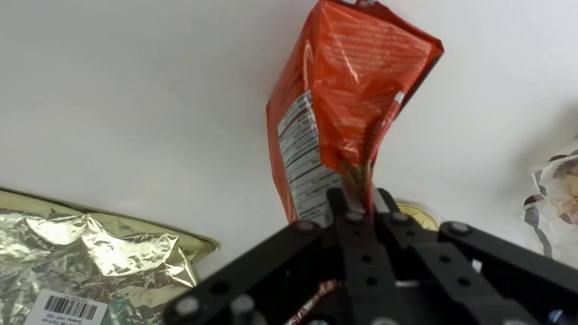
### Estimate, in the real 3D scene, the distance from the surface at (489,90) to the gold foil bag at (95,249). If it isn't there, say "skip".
The direct distance between the surface at (489,90) and the gold foil bag at (95,249) works out to 0.383 meters.

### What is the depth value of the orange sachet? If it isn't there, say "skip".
The image puts the orange sachet at a depth of 0.153 meters.

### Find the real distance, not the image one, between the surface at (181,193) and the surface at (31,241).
In the real scene, the surface at (181,193) and the surface at (31,241) are separated by 0.148 meters, point to point.

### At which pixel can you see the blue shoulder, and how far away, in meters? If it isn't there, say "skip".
skip

